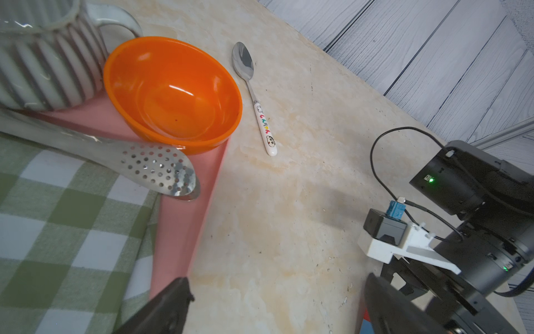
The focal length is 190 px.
The lateral and vertical move bringing the gripper in line with the ribbed grey ceramic mug at pixel (52, 48) is 5.7 inches to the left and 4.1 inches up.
The axial distance from the jaws to the orange plastic bowl at pixel (171, 89) is 6.1 inches.
Out of the pink tray at pixel (95, 118) and the slotted spoon at pixel (153, 164), the TCP is closer to the slotted spoon.
The up/down move of the end effector in its own frame that lines it up with the orange plastic bowl at pixel (171, 89) is 3.0 inches up.
Taken left-right from the claw, the green checked cloth at pixel (76, 231) is located 5.5 inches to the left.
Judging by eye, the green checked cloth at pixel (76, 231) is 5.2 inches from the camera.
With respect to the fingers, the orange plastic bowl at pixel (171, 89) is located on the left.
